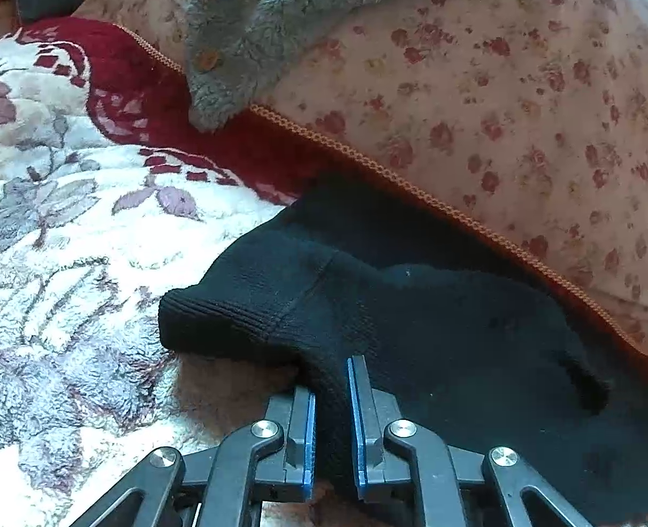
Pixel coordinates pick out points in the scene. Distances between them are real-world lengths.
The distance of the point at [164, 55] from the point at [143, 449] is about 440 mm.
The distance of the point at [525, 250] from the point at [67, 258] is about 414 mm.
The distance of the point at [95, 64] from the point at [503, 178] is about 509 mm.
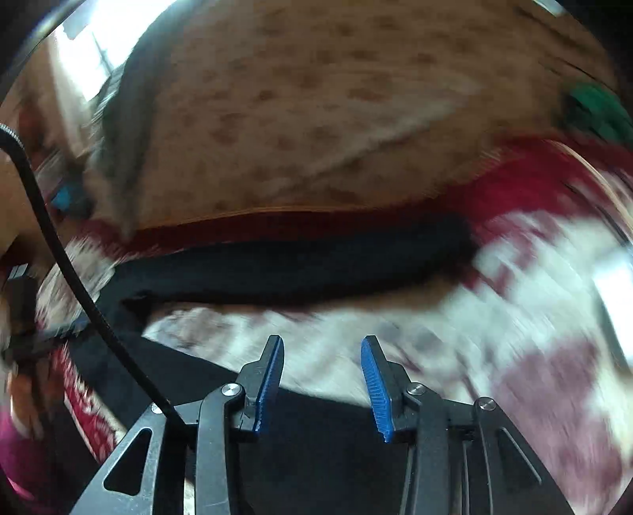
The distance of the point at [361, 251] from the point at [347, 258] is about 18 mm.
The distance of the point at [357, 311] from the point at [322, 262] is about 69 mm.
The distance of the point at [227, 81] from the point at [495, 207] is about 460 mm.
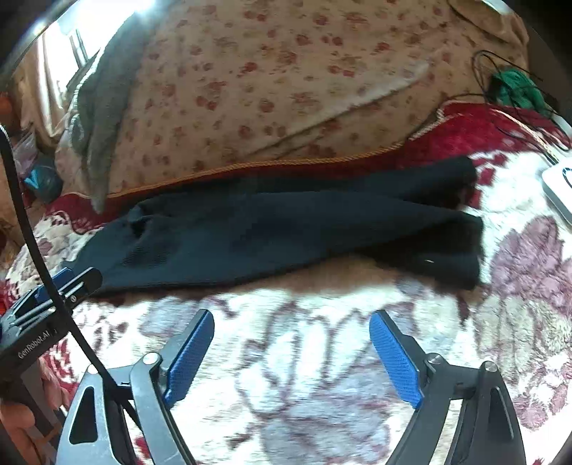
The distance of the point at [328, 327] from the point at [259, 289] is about 69 mm.
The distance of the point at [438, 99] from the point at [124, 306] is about 565 mm.
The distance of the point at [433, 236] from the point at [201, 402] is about 243 mm.
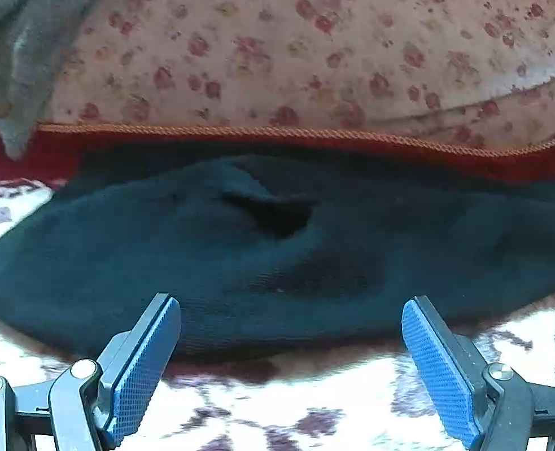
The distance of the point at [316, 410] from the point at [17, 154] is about 497 mm.
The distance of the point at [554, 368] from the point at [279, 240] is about 207 mm.
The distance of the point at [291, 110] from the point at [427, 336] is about 339 mm.
